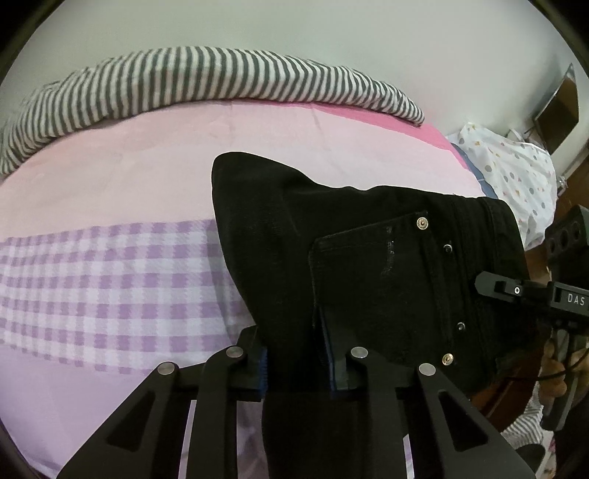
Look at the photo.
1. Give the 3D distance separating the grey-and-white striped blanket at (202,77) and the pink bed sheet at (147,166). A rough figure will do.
About 16 cm
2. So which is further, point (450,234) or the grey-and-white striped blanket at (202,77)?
The grey-and-white striped blanket at (202,77)
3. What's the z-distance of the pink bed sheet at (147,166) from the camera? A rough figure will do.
About 21 cm
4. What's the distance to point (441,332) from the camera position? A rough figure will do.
About 13 cm
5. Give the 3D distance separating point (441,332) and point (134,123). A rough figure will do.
About 43 cm
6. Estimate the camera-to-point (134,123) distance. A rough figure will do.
About 23 cm
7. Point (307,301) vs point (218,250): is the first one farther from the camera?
No
